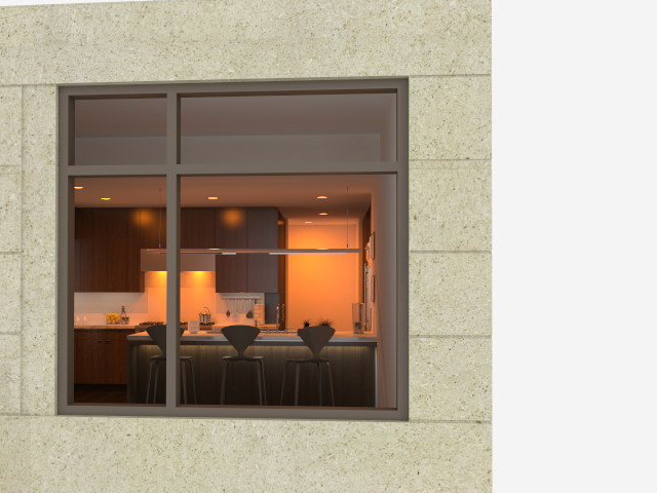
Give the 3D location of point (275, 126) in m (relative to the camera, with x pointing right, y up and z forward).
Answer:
(-0.51, 1.16, 8.85)

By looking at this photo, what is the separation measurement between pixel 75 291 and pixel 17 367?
710 cm

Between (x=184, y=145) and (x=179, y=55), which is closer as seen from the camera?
(x=179, y=55)

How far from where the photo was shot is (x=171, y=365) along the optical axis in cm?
592

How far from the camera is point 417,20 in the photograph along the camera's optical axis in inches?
232

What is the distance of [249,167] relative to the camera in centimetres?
596

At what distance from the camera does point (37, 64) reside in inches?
234

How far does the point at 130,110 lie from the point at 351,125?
216cm

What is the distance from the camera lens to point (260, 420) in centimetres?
580

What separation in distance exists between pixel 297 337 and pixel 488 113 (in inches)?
177

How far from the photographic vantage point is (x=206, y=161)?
9.33 metres

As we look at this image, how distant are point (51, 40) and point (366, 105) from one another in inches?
114

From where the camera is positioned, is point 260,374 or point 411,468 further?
point 260,374

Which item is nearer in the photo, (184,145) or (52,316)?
(52,316)

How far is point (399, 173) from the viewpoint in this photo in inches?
234

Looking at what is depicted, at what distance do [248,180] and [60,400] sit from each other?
4303mm

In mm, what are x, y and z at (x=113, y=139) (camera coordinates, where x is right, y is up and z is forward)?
(-2227, 1115, 9337)

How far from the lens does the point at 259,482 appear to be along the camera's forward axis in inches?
228

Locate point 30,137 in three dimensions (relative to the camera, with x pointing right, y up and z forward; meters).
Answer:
(-1.99, 0.73, 5.96)

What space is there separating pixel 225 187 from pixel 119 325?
130 inches

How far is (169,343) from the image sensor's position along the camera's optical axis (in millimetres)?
5922
